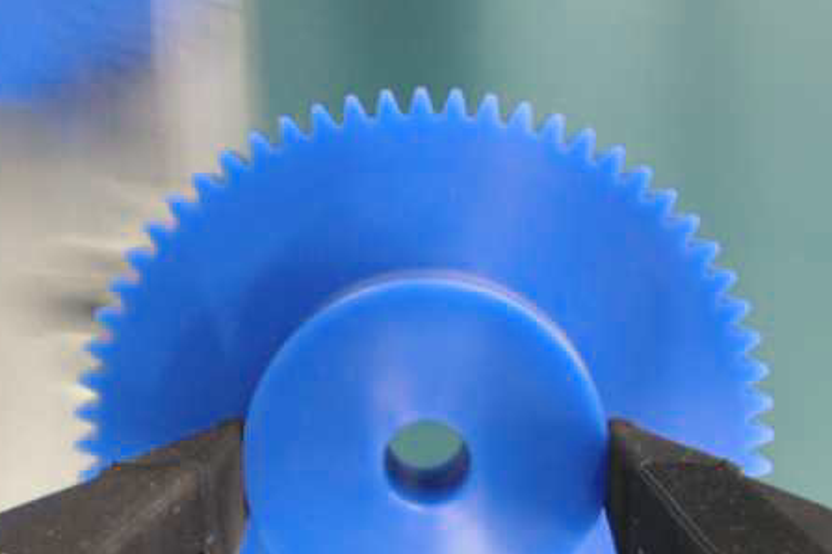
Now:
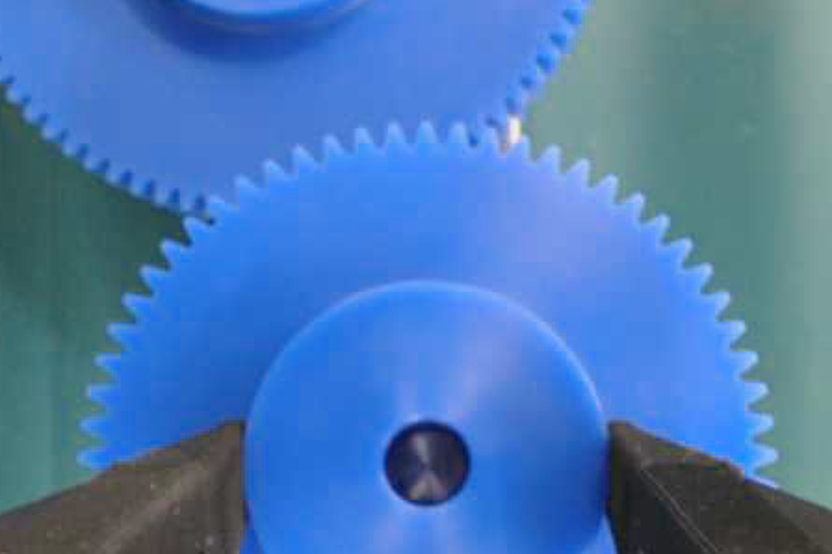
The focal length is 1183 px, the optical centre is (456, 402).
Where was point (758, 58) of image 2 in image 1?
[449, 15]
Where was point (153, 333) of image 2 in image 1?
moved
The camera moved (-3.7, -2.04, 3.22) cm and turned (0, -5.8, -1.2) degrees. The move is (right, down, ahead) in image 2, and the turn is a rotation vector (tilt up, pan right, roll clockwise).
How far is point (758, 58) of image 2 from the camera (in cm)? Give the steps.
Same point in image 1: (449, 15)
Lens distortion: small
Without the rotation = (449, 15) rotated by (0, 5.8, 1.2) degrees = (577, 14)
Shift in x = 577 - 758 = -181 px
Pixels from centre = 577 - 456 = 121 px
Depth = (focal length × move right - pixels from centre × move ahead) / shift = (1183 × (-3.7) - 121 × 3.22) / (-181) = (-4377.1 - 389.62) / (-181) = -4766.72 / (-181) = 26.3 cm
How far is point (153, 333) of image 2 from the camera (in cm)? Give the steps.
Same point in image 1: it moved, so can't triangulate
Estimated depth ≈ 17.2 cm
